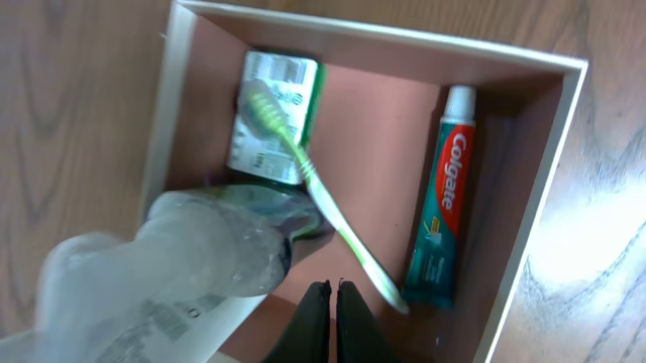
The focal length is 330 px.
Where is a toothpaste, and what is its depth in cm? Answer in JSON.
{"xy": [429, 277], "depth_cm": 21.3}
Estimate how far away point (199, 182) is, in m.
0.223
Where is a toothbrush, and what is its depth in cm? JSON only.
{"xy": [263, 114], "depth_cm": 21.8}
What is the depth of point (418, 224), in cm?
22.7
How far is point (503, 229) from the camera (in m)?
0.162
